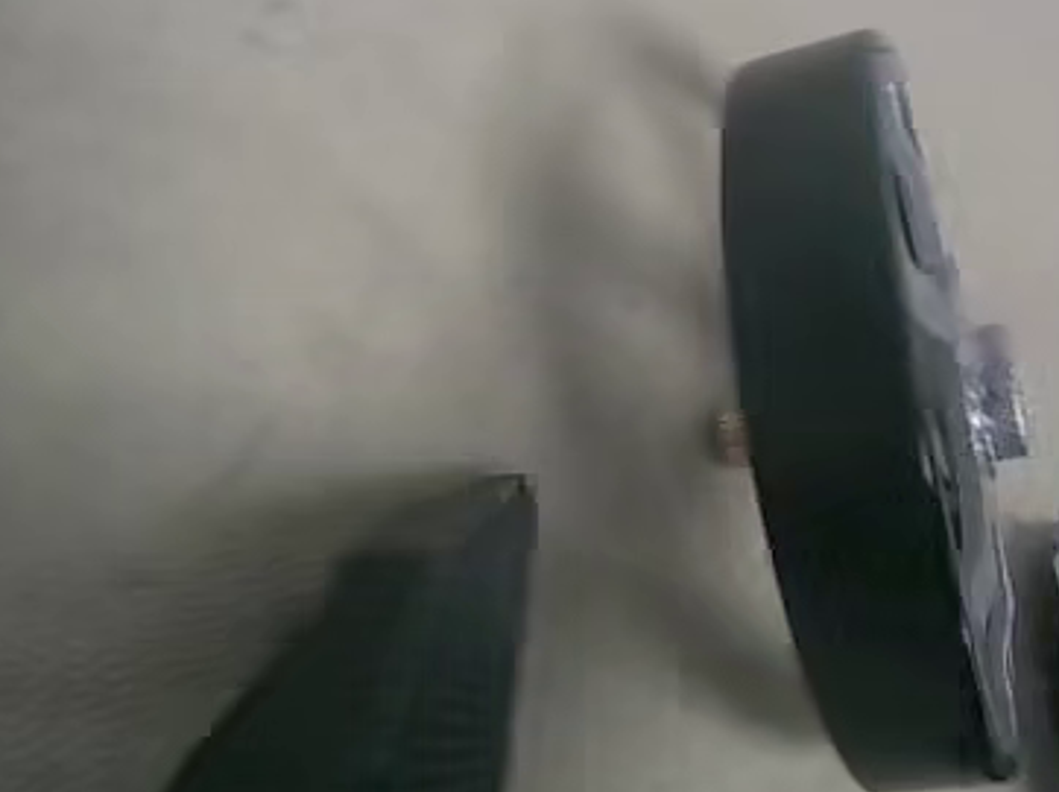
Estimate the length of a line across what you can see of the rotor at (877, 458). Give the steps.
True size ≈ 7.0 cm
Endpoints: (769, 55), (964, 780)
Apparent size = √((964 - 769)² + (780 - 55)²) = 751 px
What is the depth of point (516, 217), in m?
0.116
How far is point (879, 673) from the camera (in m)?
0.097
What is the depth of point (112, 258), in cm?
8.0
